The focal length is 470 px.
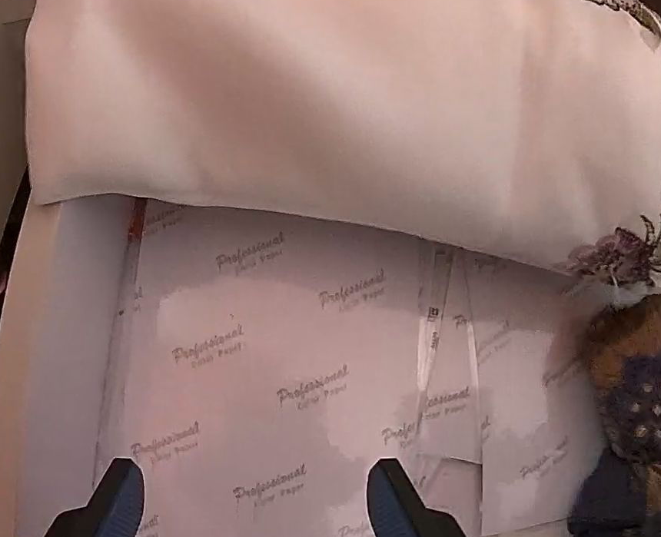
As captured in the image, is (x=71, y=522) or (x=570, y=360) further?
(x=570, y=360)

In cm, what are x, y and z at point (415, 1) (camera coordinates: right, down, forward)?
(2.6, -7.5, 11.7)

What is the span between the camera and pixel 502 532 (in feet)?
0.596

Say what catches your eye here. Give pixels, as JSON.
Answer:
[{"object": "folded white embroidered cloth", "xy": [342, 58]}, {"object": "white drawer", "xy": [34, 388]}]

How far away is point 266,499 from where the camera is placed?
173 mm

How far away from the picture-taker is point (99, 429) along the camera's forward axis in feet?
0.567

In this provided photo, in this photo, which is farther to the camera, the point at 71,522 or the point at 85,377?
the point at 85,377

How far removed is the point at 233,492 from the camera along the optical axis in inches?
6.79

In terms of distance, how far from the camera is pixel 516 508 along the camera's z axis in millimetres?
185

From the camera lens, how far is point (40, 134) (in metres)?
0.121

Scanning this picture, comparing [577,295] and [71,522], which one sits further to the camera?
[577,295]

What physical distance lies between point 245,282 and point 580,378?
0.165 metres

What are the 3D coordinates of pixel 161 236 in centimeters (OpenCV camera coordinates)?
(-7.3, -1.5, 19.6)

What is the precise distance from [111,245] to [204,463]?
0.097 metres

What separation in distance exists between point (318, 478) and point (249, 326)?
0.225ft

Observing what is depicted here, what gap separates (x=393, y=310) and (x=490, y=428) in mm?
68

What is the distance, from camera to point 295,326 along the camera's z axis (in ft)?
0.632

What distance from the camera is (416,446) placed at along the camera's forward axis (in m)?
0.186
